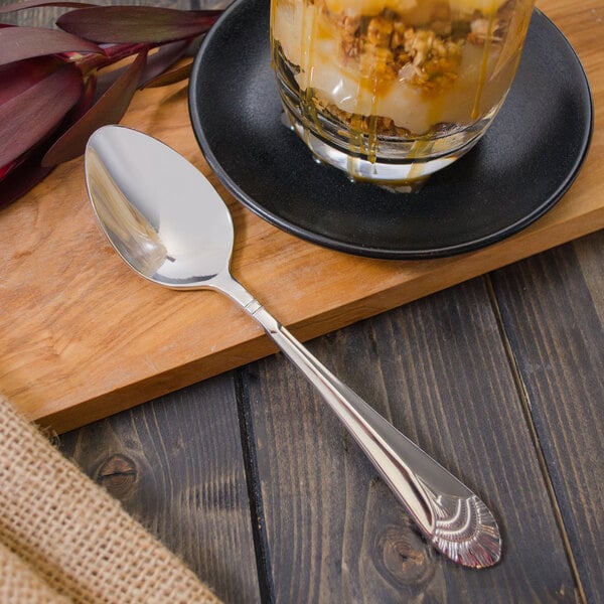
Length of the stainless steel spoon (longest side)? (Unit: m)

0.182 metres

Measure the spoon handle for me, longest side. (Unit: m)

0.109 metres

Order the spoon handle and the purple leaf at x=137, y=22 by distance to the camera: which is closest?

the spoon handle

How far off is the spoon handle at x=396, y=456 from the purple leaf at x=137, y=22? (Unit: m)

0.173 metres

